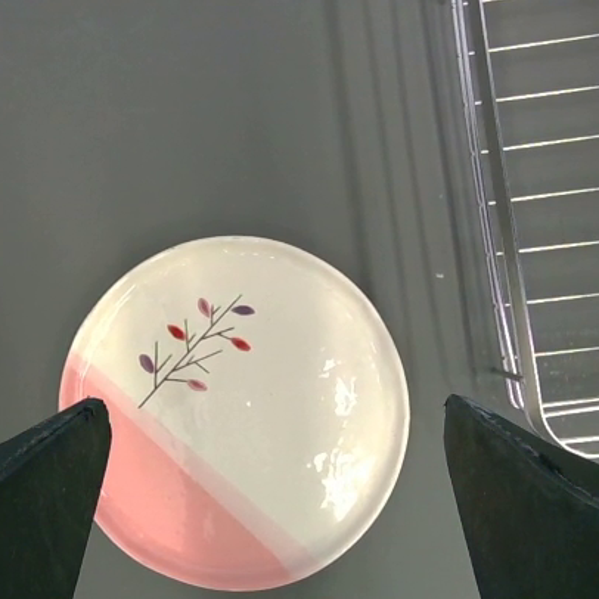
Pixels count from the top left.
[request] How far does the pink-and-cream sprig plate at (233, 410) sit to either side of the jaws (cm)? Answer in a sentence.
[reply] The arm's lateral step to align the jaws with the pink-and-cream sprig plate at (233, 410) is 2.4 centimetres left.
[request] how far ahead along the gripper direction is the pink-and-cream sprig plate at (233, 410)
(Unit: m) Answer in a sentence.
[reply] The fingertips would come level with the pink-and-cream sprig plate at (233, 410) after a forward move of 0.109 metres.
